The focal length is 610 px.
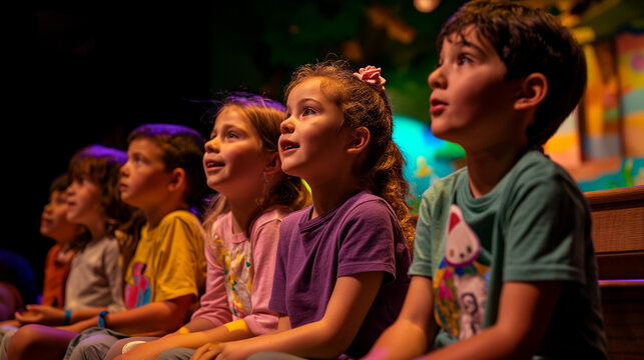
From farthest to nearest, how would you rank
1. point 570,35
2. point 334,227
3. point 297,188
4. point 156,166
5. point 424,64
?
point 424,64
point 156,166
point 297,188
point 334,227
point 570,35

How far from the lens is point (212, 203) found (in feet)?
7.65

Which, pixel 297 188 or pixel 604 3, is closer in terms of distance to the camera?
pixel 297 188

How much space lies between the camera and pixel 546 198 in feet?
3.24

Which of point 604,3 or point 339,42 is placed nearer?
point 604,3

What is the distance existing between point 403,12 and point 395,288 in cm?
416

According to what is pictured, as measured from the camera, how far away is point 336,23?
17.6 ft

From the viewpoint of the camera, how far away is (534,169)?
1.03 meters

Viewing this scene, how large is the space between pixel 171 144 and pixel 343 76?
3.50ft

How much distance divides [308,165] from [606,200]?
794 mm

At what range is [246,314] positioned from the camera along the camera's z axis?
78.4 inches

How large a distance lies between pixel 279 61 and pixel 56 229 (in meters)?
2.70

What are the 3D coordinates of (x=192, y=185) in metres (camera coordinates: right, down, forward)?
(-0.54, 0.02, 2.57)

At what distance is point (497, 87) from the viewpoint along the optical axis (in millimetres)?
1107

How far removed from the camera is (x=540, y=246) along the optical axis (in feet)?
3.16

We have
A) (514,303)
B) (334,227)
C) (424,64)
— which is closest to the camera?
(514,303)

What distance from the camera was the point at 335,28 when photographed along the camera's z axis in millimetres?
5359

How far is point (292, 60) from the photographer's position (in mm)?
5402

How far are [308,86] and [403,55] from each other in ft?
12.5

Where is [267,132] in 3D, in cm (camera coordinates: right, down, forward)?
(-18, -16, 208)

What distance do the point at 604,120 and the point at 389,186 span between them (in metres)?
3.19

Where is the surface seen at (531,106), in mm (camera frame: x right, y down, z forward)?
(378, -133, 1104)

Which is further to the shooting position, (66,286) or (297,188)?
(66,286)
